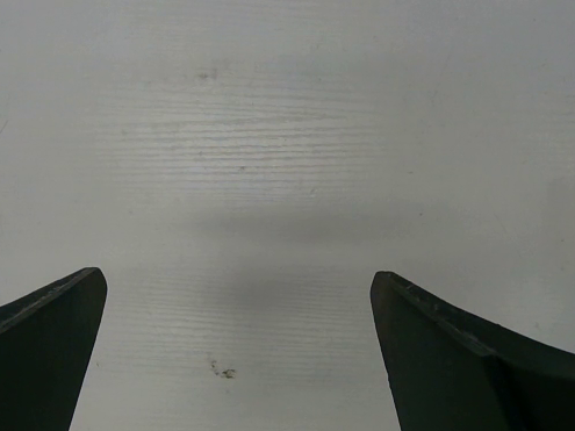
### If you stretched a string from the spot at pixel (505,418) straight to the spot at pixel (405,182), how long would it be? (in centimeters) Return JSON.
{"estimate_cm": 22}

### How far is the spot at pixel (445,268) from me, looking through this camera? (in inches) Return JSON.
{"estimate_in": 11}

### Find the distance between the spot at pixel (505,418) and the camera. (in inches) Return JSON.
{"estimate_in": 3}

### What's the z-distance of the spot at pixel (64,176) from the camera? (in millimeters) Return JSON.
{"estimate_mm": 275}

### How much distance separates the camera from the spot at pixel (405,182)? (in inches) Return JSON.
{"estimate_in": 11}

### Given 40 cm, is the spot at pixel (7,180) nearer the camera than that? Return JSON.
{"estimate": true}

